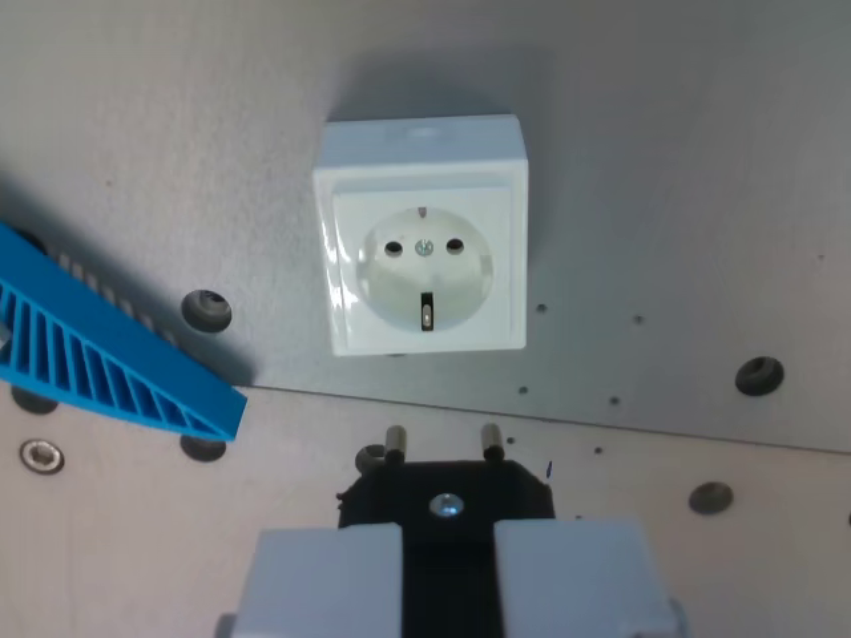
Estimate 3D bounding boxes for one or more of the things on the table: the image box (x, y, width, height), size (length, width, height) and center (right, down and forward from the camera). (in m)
1. white power socket: [314, 116, 214, 240]; [0.060, 0.057, 0.052]; [0.000, -0.028, 0.246] m

